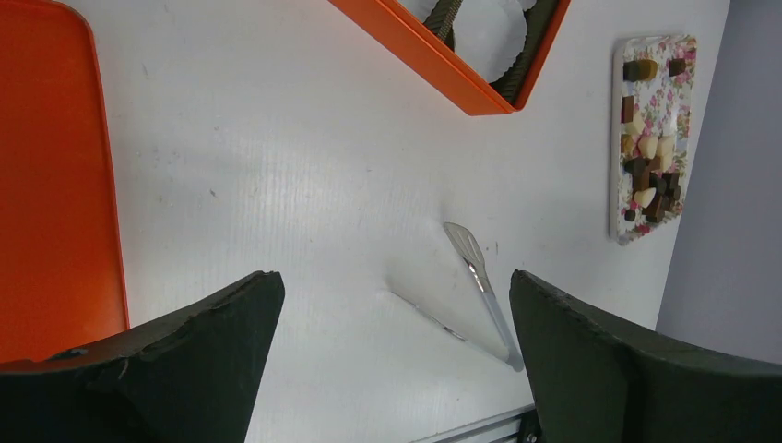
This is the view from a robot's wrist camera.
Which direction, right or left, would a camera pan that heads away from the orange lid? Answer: right
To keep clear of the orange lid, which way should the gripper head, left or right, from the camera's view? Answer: right
